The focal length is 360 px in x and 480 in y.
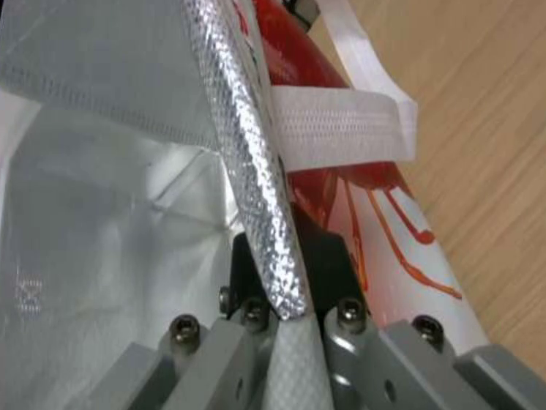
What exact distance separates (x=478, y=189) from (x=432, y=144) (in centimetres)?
7.0

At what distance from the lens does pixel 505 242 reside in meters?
0.293

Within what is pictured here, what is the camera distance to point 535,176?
29.4 cm

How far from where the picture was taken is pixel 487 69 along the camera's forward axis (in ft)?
1.199

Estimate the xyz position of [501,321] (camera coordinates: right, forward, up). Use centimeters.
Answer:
(17.2, 27.4, -6.6)

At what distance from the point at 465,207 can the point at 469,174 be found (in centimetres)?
2.6

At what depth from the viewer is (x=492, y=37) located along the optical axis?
0.375m

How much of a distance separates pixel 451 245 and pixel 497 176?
0.191 feet

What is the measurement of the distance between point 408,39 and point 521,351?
1.053 feet

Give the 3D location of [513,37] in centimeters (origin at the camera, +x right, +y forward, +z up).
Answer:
(23.3, 35.6, 12.2)

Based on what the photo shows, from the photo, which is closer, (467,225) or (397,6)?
(467,225)

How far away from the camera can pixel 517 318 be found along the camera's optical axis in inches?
10.53

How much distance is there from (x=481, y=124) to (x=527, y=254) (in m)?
0.111

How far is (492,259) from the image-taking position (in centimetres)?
29.5

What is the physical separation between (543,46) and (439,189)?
12.6 cm

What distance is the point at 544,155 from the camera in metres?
0.295

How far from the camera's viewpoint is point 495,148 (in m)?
0.329

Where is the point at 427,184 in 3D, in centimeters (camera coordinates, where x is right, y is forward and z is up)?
(15.7, 36.8, 1.6)

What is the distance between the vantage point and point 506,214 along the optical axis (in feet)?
0.985
